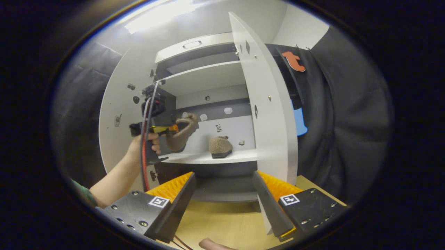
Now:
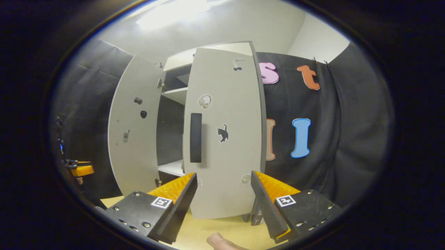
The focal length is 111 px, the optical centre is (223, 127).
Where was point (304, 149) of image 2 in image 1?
[302, 127]
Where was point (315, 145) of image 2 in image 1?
[312, 122]
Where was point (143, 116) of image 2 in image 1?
[136, 101]
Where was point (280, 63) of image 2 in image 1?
hidden
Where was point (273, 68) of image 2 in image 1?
hidden
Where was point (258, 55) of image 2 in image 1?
hidden
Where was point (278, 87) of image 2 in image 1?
hidden
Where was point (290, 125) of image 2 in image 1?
hidden
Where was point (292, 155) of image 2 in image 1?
hidden
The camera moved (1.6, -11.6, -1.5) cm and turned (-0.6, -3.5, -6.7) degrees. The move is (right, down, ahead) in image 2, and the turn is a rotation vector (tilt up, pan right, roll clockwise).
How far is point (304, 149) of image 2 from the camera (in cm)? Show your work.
Same point in image 1: (302, 127)
Lens distortion: too large to triangulate
Depth ≈ 63.8 cm
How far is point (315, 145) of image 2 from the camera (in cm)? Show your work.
Same point in image 1: (312, 122)
Lens distortion: too large to triangulate
Depth ≈ 61.4 cm
